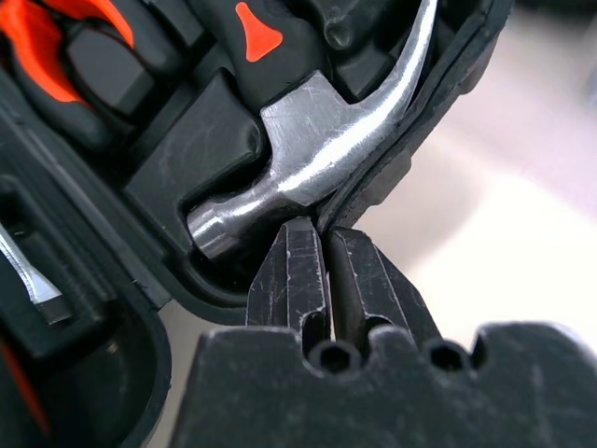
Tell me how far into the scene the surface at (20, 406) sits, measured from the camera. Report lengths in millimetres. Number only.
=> 107
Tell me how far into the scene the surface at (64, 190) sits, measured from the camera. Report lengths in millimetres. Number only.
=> 132
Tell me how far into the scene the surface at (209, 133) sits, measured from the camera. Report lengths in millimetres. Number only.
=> 134
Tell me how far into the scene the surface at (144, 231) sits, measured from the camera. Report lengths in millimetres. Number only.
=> 128
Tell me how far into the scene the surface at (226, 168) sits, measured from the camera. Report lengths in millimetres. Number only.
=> 129
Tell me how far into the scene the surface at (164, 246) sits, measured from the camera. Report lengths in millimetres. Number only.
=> 129
